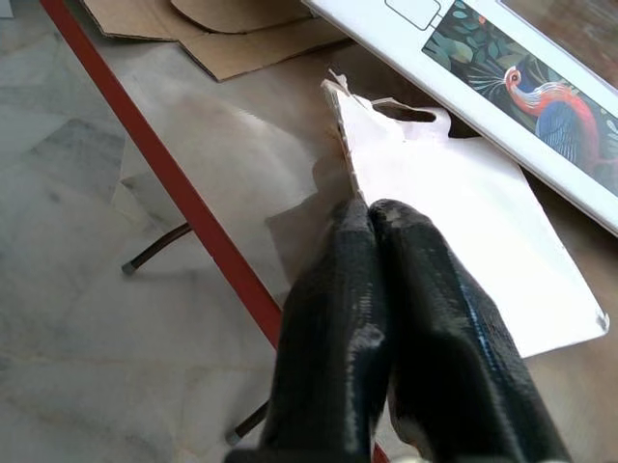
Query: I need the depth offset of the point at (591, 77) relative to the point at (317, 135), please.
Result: 23 millimeters.
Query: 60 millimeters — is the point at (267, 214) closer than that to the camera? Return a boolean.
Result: False
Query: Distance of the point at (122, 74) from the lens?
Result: 125 millimeters.
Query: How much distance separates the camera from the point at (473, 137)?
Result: 155 millimeters.
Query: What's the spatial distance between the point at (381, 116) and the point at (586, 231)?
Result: 95 millimeters.
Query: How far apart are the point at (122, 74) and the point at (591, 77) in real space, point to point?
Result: 176 millimeters.
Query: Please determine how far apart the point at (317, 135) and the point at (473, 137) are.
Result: 67 millimeters.
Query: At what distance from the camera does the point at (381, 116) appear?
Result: 142 millimeters.
